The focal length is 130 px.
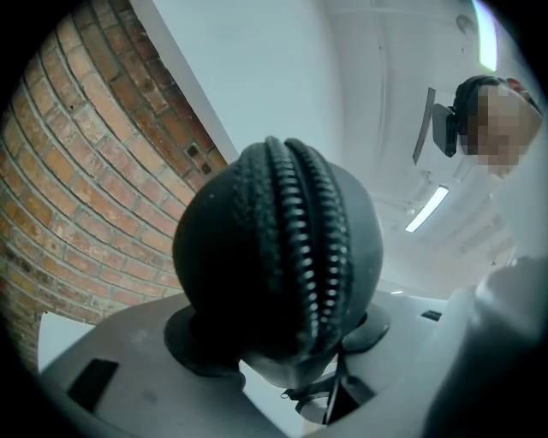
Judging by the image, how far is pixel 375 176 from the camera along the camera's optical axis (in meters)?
1.75

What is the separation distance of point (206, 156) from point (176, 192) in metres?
0.16

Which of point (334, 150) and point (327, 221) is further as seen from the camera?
point (334, 150)

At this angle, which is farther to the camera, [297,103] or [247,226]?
[297,103]

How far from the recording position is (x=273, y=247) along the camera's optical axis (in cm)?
6.4

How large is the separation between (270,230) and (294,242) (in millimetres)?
14

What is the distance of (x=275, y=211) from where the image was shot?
2.70 inches

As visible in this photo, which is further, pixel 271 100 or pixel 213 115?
pixel 271 100

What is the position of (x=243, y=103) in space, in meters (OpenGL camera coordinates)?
(-0.093, 0.321, -0.284)

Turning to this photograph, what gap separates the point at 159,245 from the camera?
32.5 cm

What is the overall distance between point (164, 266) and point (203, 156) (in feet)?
1.32

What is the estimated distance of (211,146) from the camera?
38.5cm

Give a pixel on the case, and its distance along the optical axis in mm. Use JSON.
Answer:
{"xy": [274, 249], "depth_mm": 64}

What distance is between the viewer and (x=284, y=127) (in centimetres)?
46.0

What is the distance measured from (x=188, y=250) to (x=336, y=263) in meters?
0.09

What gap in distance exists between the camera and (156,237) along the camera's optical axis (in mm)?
313

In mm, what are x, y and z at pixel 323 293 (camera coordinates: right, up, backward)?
(25, -41, -62)

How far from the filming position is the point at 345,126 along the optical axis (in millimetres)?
1386
